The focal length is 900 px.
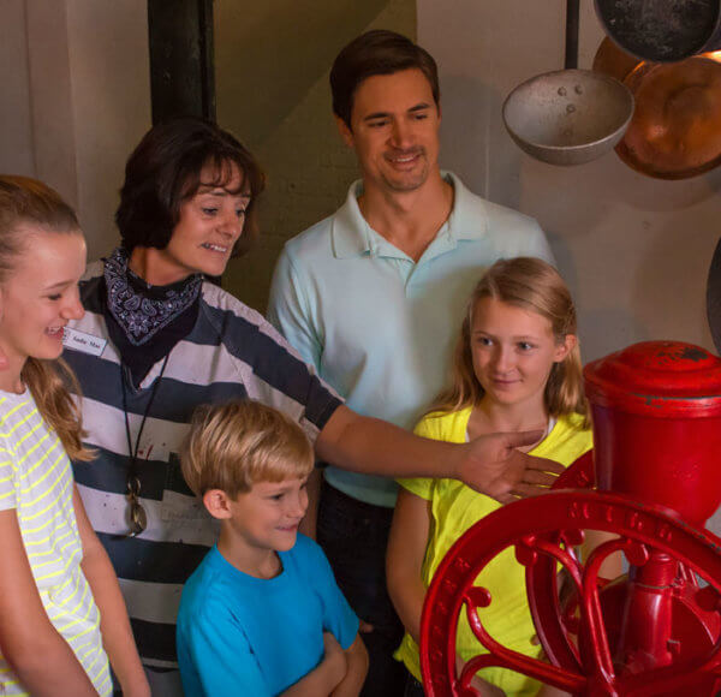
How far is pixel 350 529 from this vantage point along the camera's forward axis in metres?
1.98

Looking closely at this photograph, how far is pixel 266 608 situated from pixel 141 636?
0.89ft

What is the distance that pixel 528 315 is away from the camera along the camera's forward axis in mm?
1715

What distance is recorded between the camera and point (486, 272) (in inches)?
72.5

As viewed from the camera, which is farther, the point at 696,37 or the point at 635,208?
the point at 635,208

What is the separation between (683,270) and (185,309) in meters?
1.25

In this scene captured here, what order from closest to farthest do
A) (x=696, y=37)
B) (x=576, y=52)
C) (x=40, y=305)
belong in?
1. (x=40, y=305)
2. (x=696, y=37)
3. (x=576, y=52)

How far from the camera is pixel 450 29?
2.43 m

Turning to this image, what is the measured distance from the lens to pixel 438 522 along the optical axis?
176 cm

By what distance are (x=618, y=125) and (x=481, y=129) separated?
78 centimetres

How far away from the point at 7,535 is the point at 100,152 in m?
2.18

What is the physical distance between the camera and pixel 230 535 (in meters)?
1.60

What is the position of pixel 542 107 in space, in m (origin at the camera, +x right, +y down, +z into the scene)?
(0.36, -0.47, 1.75)

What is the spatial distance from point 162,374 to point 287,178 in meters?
3.48

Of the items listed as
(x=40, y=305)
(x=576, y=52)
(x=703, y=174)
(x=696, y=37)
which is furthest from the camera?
(x=703, y=174)

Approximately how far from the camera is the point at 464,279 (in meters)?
1.90

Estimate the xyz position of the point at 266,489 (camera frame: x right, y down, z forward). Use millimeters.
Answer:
(-169, 253, 1605)

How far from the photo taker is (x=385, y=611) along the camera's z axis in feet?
6.54

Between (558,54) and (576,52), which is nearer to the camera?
(576,52)

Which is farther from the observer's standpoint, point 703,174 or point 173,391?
point 703,174

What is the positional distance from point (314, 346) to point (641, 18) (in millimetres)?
923

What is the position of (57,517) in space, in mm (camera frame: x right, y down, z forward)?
(-443, 246, 1306)

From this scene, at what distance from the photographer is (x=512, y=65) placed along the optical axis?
234 centimetres
